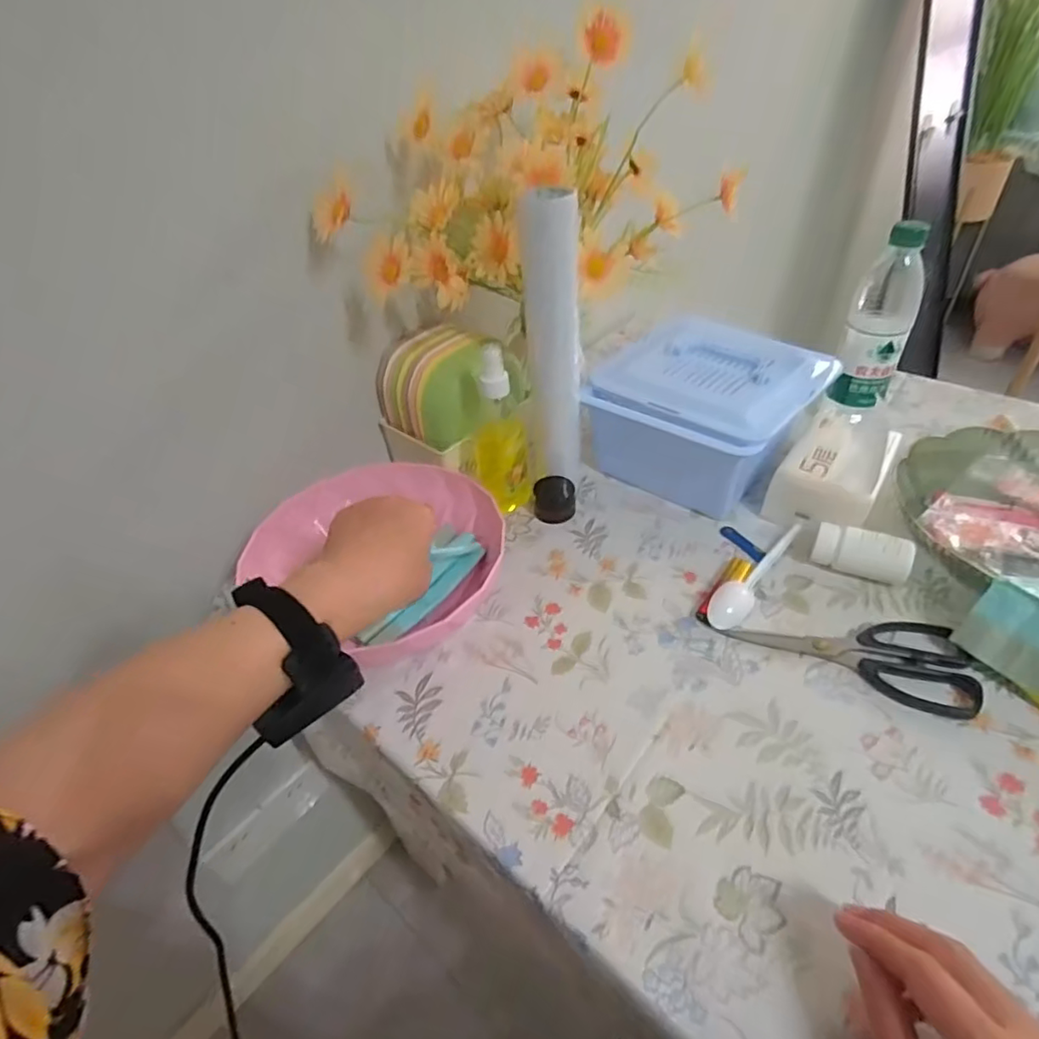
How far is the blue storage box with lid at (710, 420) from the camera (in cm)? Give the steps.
Edge pixels: (598, 365), (780, 441)
Actual span across the view ≈ 21.8 cm
Span in the image = sqrt((780 - 598)^2 + (441 - 365)^2) = 197 px
Focal length ≈ 580 px
Distance from the camera = focal length * actual span / span in the image = 580 * 21.8 / 197 = 64.2 cm
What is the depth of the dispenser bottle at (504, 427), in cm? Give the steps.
Edge pixels: (493, 341), (503, 512)
Actual span across the view ≈ 17.6 cm
Span in the image = sqrt((503 - 493)^2 + (512 - 341)^2) = 171 px
Distance from the camera = focal length * actual span / span in the image = 580 * 17.6 / 171 = 59.7 cm
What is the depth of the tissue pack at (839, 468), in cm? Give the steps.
Edge pixels: (827, 397), (772, 521)
Actual span across the view ≈ 13.8 cm
Span in the image = sqrt((827 - 772)^2 + (521 - 397)^2) = 136 px
Distance from the camera = focal length * actual span / span in the image = 580 * 13.8 / 136 = 58.9 cm
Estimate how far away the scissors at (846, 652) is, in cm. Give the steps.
Edge pixels: (715, 629), (982, 707)
Actual span across the view ≈ 22.9 cm
Span in the image = sqrt((982 - 715)^2 + (707 - 629)^2) = 278 px
Distance from the camera = focal length * actual span / span in the image = 580 * 22.9 / 278 = 47.8 cm
